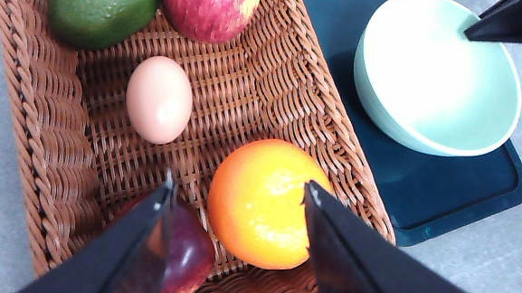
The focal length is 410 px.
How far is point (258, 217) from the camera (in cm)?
23.3
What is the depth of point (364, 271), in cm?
8.1
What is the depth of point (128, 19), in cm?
27.8
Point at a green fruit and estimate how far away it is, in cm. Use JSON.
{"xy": [107, 0], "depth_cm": 26.3}
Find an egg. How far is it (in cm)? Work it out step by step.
Pixel: (158, 91)
Edges: (159, 56), (159, 144)
Size in the image = 144 − 56 = 88 px
Actual size ≈ 5.9 cm
Depth = focal length × actual size / size in the image = 410 × 5.9 / 88 = 27.5 cm
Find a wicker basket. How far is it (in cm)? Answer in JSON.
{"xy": [263, 84], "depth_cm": 32.2}
